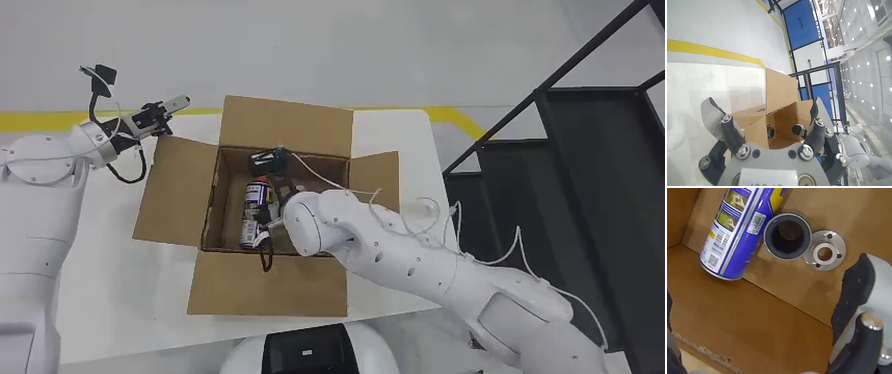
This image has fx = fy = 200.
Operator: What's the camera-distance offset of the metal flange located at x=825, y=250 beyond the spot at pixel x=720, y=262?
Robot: Roughly 42 millimeters
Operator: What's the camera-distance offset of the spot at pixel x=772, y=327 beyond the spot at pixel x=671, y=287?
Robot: Roughly 35 millimeters
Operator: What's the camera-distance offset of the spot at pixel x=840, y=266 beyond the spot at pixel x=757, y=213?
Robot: Roughly 75 millimeters
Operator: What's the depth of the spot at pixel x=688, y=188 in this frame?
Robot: Roughly 228 millimeters
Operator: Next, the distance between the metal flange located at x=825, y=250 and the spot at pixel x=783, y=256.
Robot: Roughly 83 millimeters
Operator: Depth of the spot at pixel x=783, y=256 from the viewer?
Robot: Roughly 210 millimeters
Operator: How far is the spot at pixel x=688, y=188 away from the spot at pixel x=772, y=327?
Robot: Roughly 204 millimeters
